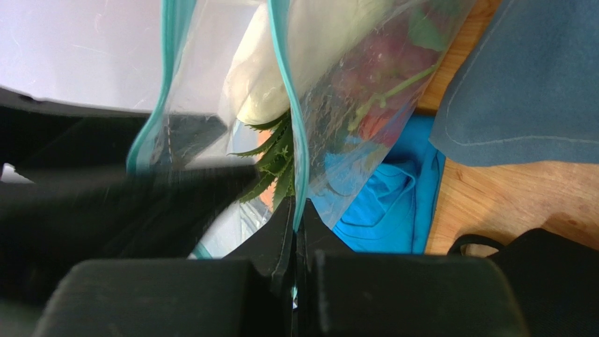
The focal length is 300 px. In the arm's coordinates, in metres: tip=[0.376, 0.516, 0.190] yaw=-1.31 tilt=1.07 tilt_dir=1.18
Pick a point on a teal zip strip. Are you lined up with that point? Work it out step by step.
Teal zip strip: at (138, 156)
Spot straight below the gripper: (294, 202)
Error right in the picture: about -0.008 m
Error up in the picture: about 0.033 m
Picture right, in the arm's axes = (cos(yaw), sin(yaw)) = (cos(-1.31), sin(-1.31)) = (0.258, -0.966)
Picture up, in the arm's axes = (-sin(yaw), cos(yaw)) = (0.966, 0.258)
Move = error right * picture right + error up * picture up = -0.008 * (0.258, -0.966) + 0.033 * (0.966, 0.258) = (0.030, 0.016) m
Goal = tip + move = (0.376, 0.516) + (0.030, 0.016) = (0.406, 0.532) m
Distance to move = sqrt(0.030^2 + 0.016^2) = 0.034 m
Lined up (within 0.02 m)? 0.034 >= 0.02, so no
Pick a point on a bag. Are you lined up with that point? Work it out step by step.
Bag: at (548, 265)
Spot straight below the gripper: (294, 202)
Error right in the picture: about 0.075 m
Error up in the picture: about -0.046 m
Picture right, in the arm's axes = (cos(yaw), sin(yaw)) = (cos(-1.31), sin(-1.31)) = (0.258, -0.966)
Picture up, in the arm's axes = (-sin(yaw), cos(yaw)) = (0.966, 0.258)
Move = error right * picture right + error up * picture up = 0.075 * (0.258, -0.966) + (-0.046) * (0.966, 0.258) = (-0.025, -0.084) m
Goal = tip + move = (0.376, 0.516) + (-0.025, -0.084) = (0.351, 0.432) m
Distance to move = sqrt((-0.025)^2 + (-0.084)^2) = 0.088 m
Lined up (within 0.02 m)? 0.088 >= 0.02, so no
